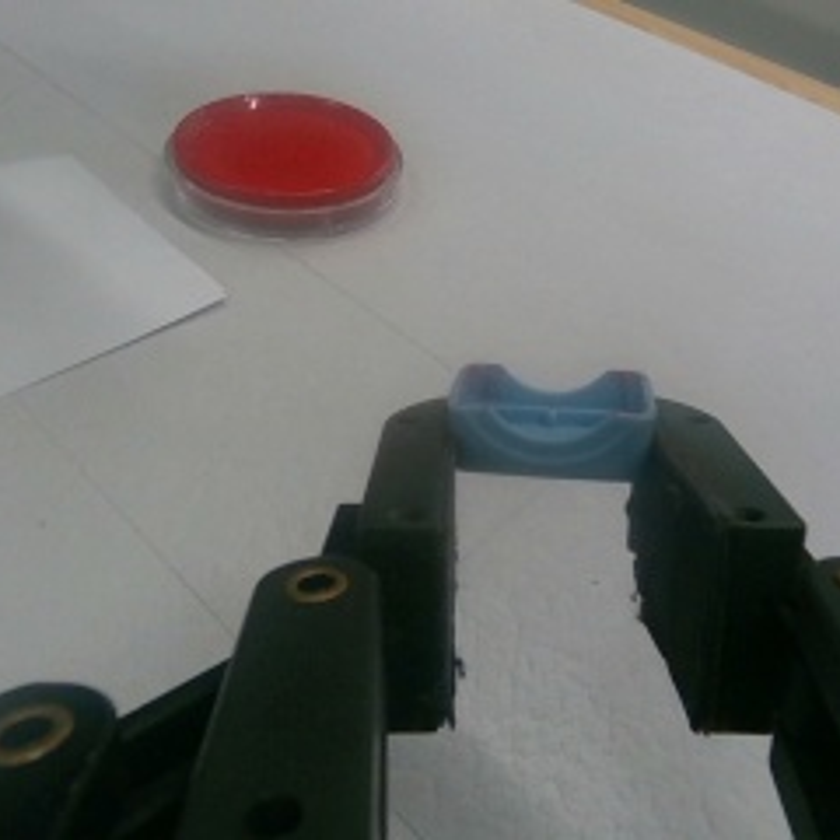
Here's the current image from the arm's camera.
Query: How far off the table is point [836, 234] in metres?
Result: 0.000 m
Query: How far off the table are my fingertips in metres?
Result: 0.061 m
